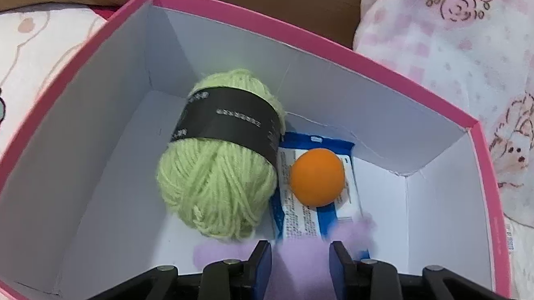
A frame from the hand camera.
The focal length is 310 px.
### Suppose this picture is shown in a mirrored, selfie-style preview. Does the orange ball located at column 318, row 176 appear on the left or right side of the green yarn ball located at column 217, row 178?
Left.

### Is pulling the blue packet located at column 316, row 219 to the left in the photo a way to move it away from the green yarn ball located at column 217, row 178?
No.

